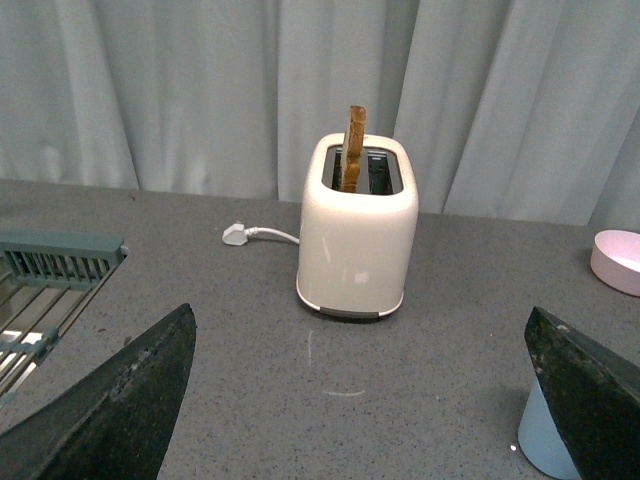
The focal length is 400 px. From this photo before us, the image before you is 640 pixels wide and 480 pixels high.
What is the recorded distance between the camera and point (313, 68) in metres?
0.616

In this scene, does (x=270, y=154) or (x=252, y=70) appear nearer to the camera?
(x=252, y=70)

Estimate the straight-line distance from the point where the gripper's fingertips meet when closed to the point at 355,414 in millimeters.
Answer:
320

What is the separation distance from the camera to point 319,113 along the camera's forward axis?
2.150 ft

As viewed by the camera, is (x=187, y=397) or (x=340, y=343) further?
(x=340, y=343)

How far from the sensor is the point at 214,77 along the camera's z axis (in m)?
0.641

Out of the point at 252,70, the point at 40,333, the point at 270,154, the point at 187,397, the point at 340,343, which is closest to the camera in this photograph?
the point at 187,397

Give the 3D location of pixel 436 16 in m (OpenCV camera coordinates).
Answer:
(0.164, -0.323, 0.557)

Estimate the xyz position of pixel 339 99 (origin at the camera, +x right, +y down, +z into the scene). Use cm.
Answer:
(3.2, -23.5, 63.9)

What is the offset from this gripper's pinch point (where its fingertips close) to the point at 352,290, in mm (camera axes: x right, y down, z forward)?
(27, 33, 356)

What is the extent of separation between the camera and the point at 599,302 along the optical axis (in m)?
0.545

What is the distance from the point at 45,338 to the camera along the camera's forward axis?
1.483ft

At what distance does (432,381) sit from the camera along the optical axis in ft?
1.389

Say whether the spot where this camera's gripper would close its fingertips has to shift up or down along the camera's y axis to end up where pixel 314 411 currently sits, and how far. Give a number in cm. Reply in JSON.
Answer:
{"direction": "down", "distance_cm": 14.3}

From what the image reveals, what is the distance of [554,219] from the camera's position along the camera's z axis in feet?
2.348

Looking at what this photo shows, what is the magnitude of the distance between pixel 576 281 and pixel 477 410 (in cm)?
30.8

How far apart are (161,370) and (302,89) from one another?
2.031ft

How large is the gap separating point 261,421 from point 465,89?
55.3 centimetres

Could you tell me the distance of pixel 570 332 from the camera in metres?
0.087

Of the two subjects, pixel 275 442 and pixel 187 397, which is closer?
pixel 275 442

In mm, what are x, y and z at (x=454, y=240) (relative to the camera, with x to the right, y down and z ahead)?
(223, -9, 659)

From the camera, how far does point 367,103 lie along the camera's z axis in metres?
0.640

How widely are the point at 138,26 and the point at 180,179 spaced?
0.847 ft

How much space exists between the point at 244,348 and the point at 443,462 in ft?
0.754

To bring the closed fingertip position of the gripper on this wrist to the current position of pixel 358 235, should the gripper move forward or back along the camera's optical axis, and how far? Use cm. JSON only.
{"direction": "forward", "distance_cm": 31.8}

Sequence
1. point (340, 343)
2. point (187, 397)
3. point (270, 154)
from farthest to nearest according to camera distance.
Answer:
point (270, 154) > point (340, 343) > point (187, 397)

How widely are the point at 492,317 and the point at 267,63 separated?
1.651ft
